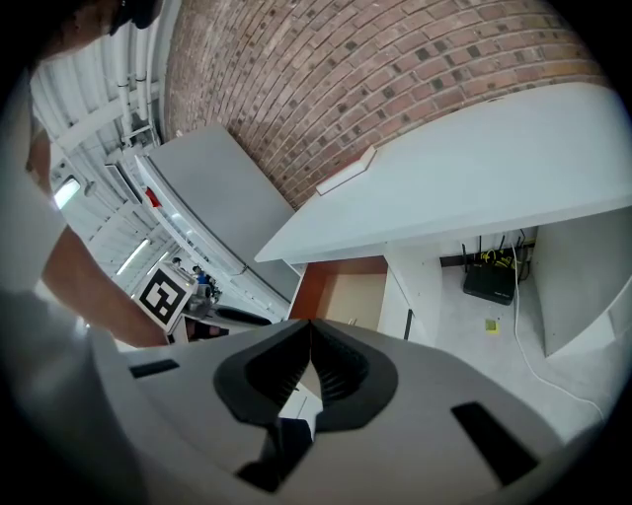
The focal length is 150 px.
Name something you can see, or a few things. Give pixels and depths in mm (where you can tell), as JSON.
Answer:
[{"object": "black router", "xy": [491, 279]}, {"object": "drawer", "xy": [308, 289], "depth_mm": 479}, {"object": "grey panel", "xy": [212, 192], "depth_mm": 669}]

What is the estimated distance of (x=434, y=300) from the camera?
0.458m

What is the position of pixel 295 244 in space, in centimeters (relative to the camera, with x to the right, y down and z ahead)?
(-3.4, -0.5, 26.9)

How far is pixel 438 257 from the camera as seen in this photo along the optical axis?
64.6 centimetres

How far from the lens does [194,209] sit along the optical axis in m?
0.599

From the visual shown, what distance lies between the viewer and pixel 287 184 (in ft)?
3.151

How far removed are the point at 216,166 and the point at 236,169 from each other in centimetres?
11.7

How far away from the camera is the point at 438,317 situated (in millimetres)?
546

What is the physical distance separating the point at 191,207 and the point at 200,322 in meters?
0.688

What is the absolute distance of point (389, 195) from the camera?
0.570 ft

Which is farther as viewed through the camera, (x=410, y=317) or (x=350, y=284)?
(x=350, y=284)

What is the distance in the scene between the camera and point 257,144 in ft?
2.687

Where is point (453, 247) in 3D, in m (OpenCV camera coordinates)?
(0.697, 0.001, 0.586)

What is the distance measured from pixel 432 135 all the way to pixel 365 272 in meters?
0.399

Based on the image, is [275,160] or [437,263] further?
[275,160]

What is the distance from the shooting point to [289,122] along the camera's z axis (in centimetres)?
63.3

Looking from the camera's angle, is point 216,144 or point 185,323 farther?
point 216,144

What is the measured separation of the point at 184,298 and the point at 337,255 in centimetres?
26.2
